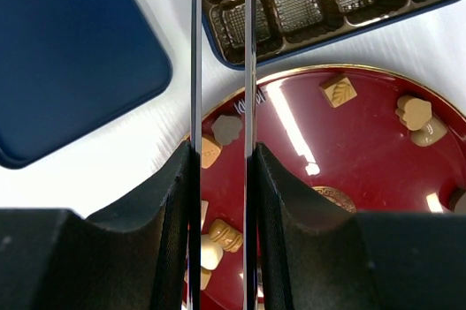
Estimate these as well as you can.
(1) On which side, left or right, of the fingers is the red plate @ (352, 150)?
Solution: Right
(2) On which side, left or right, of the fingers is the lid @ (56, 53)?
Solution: Left
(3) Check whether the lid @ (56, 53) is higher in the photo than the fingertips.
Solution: Yes
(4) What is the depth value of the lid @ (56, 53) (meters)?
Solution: 0.295m
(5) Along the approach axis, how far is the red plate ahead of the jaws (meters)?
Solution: 0.085m
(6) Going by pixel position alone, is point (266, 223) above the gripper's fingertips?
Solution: No
